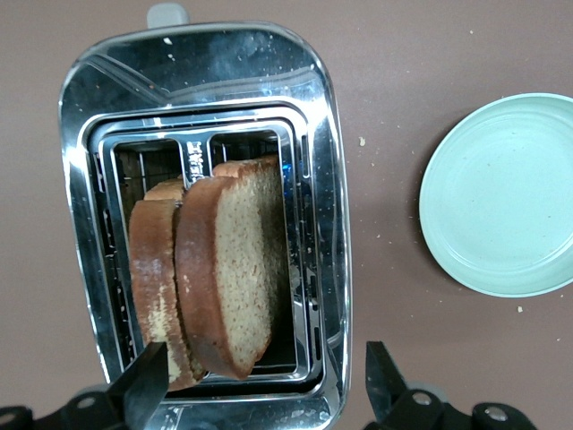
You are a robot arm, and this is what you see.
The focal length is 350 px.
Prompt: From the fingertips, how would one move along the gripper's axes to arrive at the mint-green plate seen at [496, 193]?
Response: Right by 0.221 metres, up by 0.072 metres, forward by 0.194 metres.

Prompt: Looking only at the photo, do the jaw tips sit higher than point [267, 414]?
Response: Yes.

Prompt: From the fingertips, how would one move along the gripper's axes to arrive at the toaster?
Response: Left by 0.053 metres, up by 0.119 metres, forward by 0.021 metres.

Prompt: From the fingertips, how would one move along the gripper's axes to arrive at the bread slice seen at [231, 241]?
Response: Left by 0.017 metres, up by 0.052 metres, forward by 0.002 metres.

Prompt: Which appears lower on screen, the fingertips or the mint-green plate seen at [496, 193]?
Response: The fingertips.

